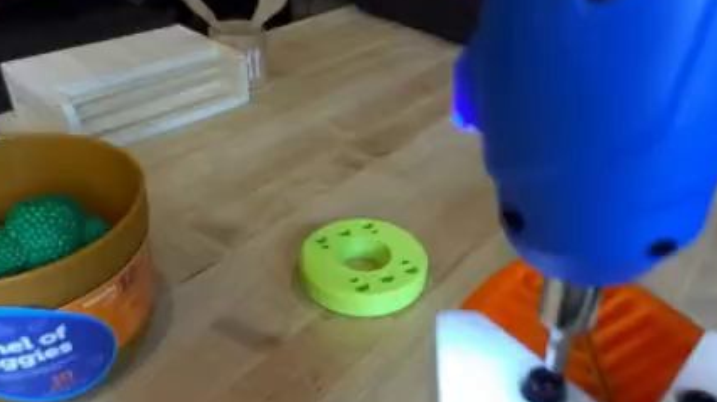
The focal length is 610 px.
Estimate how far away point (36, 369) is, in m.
0.30
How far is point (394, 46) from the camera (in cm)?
80.5
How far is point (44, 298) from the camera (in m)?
0.27
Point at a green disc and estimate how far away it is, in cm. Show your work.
Position in the image: (362, 254)
Edges: (300, 267), (426, 267)
Size in the image = 426 - 300 = 126 px
Real size ≈ 8.5 cm
Depth = focal length * real size / size in the image = 610 * 8.5 / 126 = 41.2 cm
